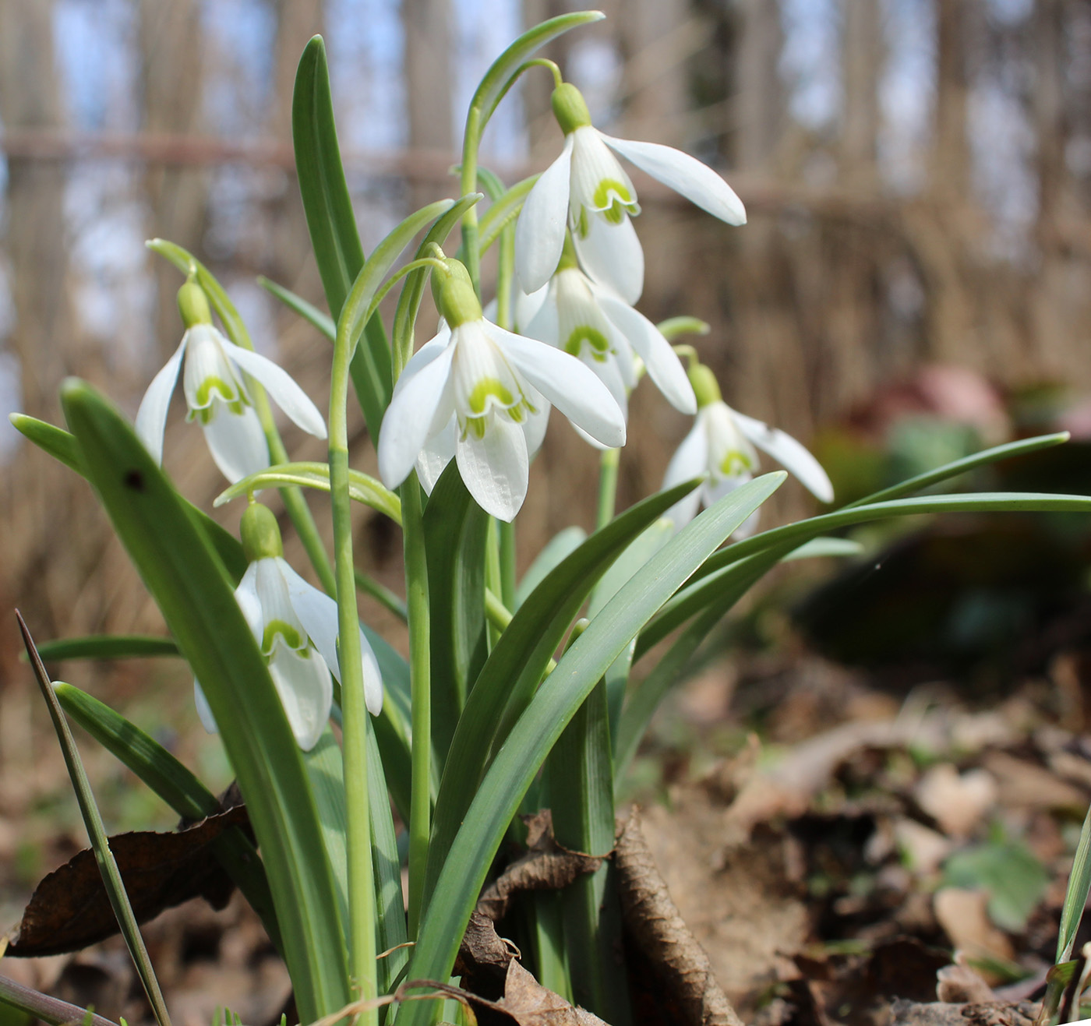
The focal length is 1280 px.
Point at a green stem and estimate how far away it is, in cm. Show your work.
Location: (351, 682)
Edges: (340, 322), (368, 1020)
Span in pixels = sqrt((368 - 340)^2 + (1020 - 322)^2) = 699 px
Real span ≈ 10.0 cm
Depth = focal length * real span / span in pixels = 1280 * 10.0 / 699 = 18.3 cm
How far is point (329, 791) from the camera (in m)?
0.211
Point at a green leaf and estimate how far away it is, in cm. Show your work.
Location: (551, 725)
Edges: (398, 1017), (778, 472)
Span in pixels = sqrt((778 - 398)^2 + (1017 - 472)^2) = 664 px
Real span ≈ 9.8 cm
Depth = focal length * real span / span in pixels = 1280 * 9.8 / 664 = 18.9 cm
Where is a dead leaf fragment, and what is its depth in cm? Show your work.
Location: (142, 878)
Edges: (11, 936), (247, 827)
Span in pixels = sqrt((247 - 11)^2 + (936 - 827)^2) = 260 px
Real span ≈ 4.5 cm
Depth = focal length * real span / span in pixels = 1280 * 4.5 / 260 = 22.2 cm
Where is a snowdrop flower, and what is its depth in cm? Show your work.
Location: (485, 401)
Edges: (392, 401), (616, 403)
Span in pixels = sqrt((616 - 392)^2 + (403 - 401)^2) = 224 px
Real span ≈ 3.2 cm
Depth = focal length * real span / span in pixels = 1280 * 3.2 / 224 = 18.3 cm
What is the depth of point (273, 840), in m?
0.179
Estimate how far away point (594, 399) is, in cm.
17.8
